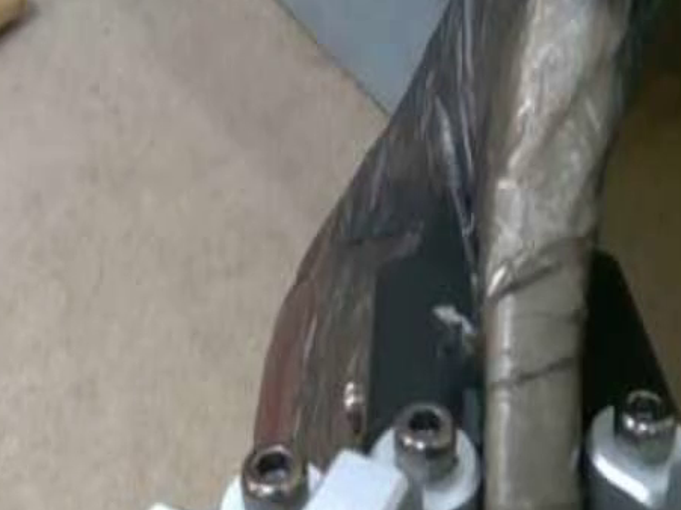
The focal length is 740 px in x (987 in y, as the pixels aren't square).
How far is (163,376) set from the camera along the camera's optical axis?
1.655ft

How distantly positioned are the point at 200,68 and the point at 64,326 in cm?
22.6

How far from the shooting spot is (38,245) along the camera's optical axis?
566 mm

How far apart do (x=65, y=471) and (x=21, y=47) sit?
13.84 inches

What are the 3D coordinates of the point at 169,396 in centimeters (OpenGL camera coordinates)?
(-11.2, -7.0, -49.6)

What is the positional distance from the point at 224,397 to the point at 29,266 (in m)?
0.175

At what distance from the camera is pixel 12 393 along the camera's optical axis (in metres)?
0.499

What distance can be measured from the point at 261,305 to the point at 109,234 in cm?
13.0

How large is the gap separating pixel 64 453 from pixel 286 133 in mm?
259

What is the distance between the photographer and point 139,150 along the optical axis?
61.8 cm

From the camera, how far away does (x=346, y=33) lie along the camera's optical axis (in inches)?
24.55

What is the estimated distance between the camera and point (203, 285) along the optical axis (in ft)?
1.779

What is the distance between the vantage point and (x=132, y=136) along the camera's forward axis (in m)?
0.627

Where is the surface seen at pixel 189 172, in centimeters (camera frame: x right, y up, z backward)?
(-12.0, 4.9, -60.4)

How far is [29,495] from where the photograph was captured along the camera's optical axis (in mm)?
461

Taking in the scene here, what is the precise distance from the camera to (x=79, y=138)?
0.628 meters

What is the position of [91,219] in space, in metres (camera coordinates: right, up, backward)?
(-0.189, 0.020, -0.578)
